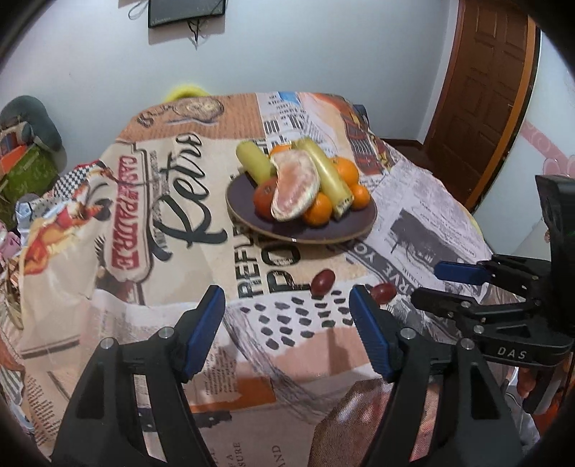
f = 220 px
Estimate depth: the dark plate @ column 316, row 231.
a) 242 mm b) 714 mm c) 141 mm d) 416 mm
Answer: a
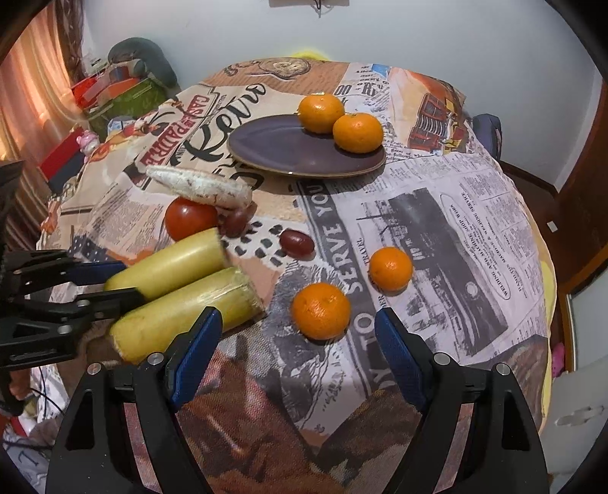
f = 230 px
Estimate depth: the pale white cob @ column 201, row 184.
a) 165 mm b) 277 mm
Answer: a
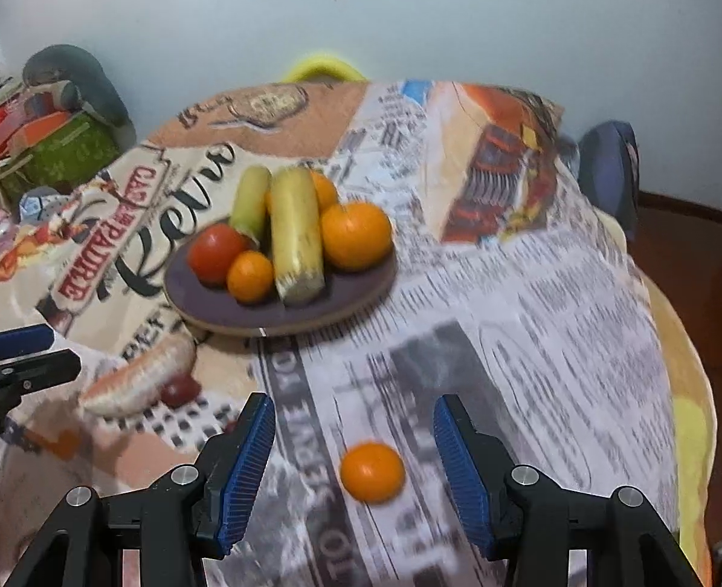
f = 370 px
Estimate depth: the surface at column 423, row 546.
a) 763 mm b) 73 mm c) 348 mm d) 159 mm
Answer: d
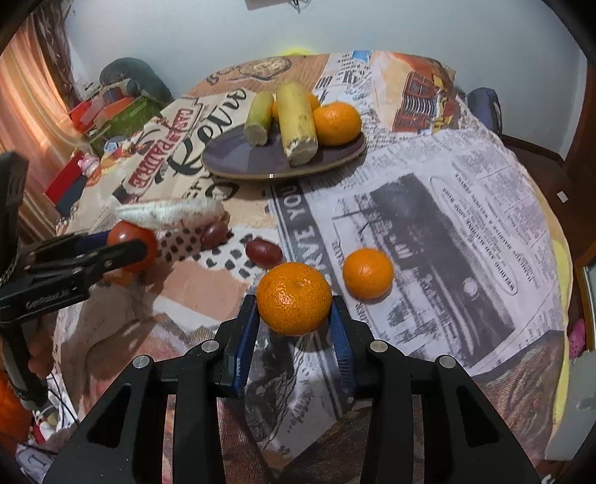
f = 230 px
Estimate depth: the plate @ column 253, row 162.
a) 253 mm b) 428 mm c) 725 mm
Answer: a
